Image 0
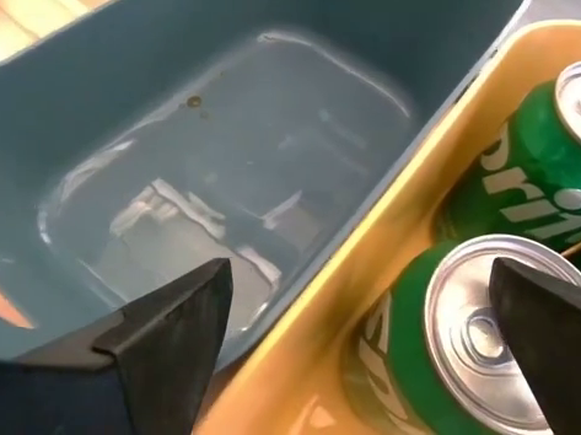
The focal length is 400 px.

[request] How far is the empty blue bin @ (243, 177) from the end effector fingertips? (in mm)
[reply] ~170 mm.
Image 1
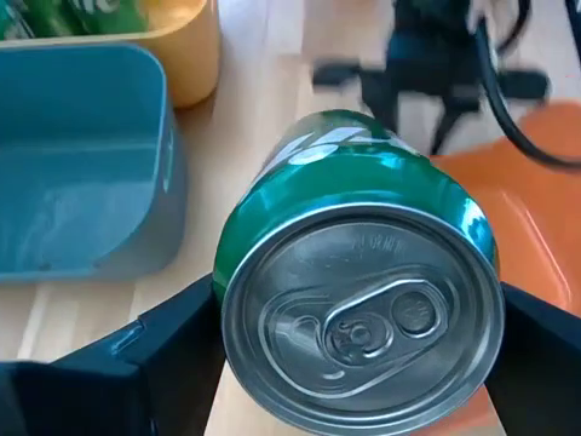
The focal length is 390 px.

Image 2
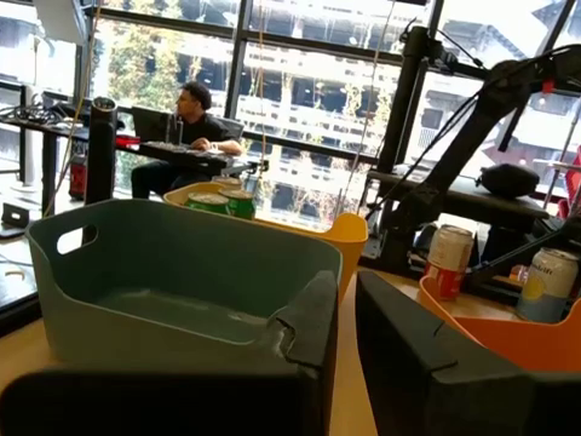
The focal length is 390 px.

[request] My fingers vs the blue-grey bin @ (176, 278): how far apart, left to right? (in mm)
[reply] 165 mm to the left.
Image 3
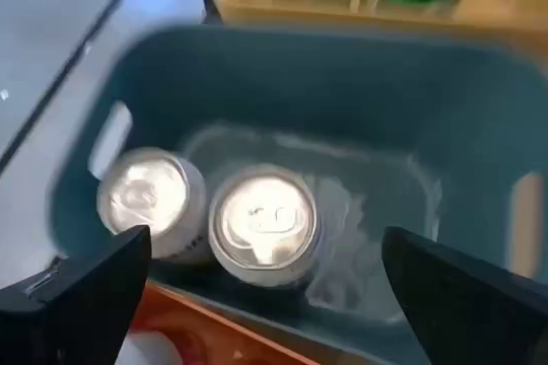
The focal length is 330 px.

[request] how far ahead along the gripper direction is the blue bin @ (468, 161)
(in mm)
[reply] ~130 mm.
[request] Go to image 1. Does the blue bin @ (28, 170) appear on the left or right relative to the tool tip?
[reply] Left.
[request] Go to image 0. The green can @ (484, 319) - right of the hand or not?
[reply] Yes.
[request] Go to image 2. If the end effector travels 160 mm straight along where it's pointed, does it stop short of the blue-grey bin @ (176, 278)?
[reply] Yes.
